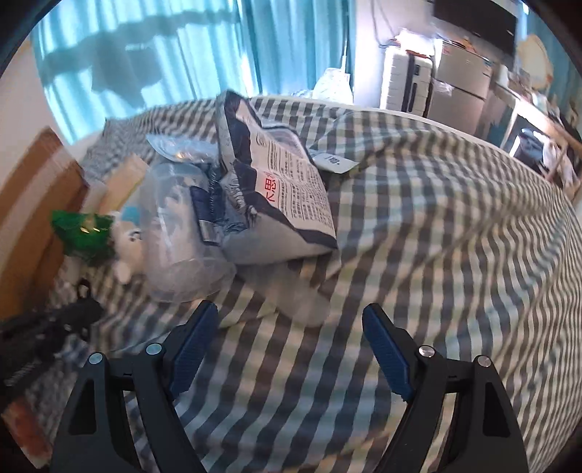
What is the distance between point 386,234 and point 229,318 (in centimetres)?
11.7

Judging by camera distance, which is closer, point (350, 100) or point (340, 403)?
point (340, 403)

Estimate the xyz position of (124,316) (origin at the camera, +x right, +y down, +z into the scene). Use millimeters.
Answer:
(-143, 62, 146)

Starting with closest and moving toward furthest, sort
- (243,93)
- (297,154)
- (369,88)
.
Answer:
(297,154)
(369,88)
(243,93)

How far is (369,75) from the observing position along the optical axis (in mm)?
1293

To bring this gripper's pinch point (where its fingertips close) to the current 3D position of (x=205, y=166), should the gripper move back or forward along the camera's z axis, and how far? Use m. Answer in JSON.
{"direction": "forward", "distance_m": 0.021}

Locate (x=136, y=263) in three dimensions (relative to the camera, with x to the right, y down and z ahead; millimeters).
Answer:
(-121, 15, 144)

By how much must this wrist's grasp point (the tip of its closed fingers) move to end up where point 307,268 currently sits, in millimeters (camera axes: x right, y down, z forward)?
(9, -21, 13)

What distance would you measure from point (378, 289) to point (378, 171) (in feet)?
0.322

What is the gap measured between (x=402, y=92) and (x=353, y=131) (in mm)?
1321

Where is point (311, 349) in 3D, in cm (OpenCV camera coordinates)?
(1.2, 6.5, 12.7)

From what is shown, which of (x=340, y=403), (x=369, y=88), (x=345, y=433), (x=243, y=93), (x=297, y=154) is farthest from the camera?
(x=243, y=93)

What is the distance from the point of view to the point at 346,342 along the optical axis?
127mm

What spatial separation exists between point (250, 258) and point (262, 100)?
273 millimetres

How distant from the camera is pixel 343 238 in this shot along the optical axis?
147 mm

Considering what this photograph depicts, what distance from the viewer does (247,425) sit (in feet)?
0.329

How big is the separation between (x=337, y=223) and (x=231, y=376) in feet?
0.409

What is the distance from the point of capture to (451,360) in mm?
63

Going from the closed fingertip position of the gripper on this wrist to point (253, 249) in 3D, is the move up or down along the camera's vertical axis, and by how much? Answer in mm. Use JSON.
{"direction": "up", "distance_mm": 34}

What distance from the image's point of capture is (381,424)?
0.085 meters

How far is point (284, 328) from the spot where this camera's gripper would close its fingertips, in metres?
0.018

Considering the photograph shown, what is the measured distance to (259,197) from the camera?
9.1 centimetres

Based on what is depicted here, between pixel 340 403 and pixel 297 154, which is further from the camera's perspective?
pixel 297 154

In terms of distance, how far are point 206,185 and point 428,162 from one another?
195 mm

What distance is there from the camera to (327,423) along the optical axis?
9.3cm

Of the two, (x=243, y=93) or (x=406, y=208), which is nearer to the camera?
(x=406, y=208)

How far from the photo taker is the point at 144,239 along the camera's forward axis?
146mm
